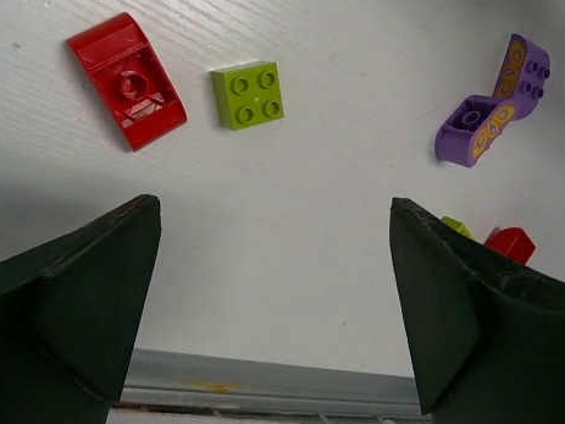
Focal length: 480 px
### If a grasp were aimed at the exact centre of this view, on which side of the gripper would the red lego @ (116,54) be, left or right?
Left

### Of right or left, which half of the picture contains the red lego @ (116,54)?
Left

